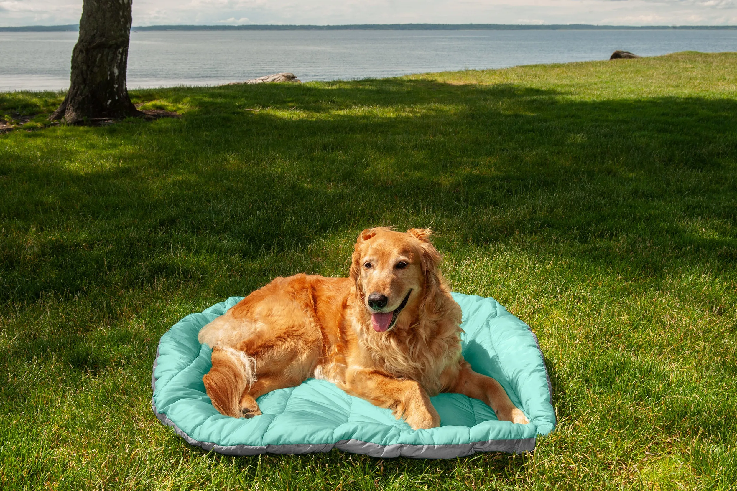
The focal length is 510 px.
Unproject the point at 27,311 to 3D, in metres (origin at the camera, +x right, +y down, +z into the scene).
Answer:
(-3.01, 0.58, 4.46)

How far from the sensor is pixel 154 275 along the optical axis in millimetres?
5227

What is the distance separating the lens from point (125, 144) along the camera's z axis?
368 inches

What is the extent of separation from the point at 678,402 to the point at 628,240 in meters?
2.92

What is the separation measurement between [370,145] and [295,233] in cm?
395

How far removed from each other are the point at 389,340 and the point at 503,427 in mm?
1012

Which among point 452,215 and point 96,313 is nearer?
point 96,313

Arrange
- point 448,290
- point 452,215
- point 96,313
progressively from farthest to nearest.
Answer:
point 452,215
point 96,313
point 448,290

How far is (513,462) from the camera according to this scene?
115 inches

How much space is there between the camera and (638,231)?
6.09 meters

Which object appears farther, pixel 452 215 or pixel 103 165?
pixel 103 165

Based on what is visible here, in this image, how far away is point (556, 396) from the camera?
11.5 ft

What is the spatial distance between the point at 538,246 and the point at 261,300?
11.2 ft

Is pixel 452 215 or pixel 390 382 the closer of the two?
pixel 390 382

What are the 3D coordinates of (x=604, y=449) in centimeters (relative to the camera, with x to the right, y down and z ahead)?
(140, 121, 301)

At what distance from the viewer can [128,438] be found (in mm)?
3102

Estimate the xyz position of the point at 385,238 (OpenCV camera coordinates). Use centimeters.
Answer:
(12, -5, 354)

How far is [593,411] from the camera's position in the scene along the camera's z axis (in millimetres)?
3291

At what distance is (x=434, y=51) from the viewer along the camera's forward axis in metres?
61.7

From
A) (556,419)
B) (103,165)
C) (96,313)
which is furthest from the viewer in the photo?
(103,165)

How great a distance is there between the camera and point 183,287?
5086 millimetres

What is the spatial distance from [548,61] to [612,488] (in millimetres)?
43523

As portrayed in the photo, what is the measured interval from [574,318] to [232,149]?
6.85 m
